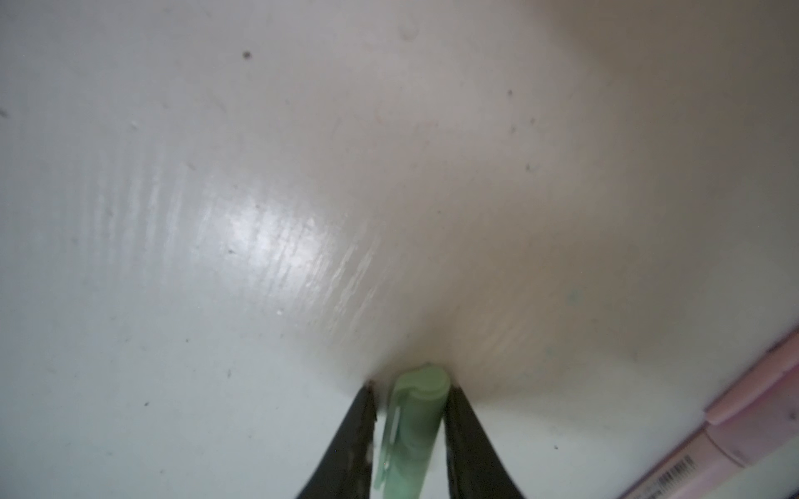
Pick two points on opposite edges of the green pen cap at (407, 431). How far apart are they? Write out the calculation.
Real span ≈ 1.7 cm
Edges: (385, 425), (435, 439)
Apparent span = sqrt((435 - 385)^2 + (439 - 425)^2) = 52 px
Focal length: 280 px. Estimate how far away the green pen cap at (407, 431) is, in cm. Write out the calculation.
Depth = focal length * real span / apparent span = 280 * 1.7 / 52 = 9.2 cm
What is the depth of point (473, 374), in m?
0.09
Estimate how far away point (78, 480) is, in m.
0.11
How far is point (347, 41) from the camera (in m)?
0.06
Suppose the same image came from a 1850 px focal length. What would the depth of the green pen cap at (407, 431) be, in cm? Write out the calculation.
Depth = focal length * real span / apparent span = 1850 * 1.7 / 52 = 60.5 cm
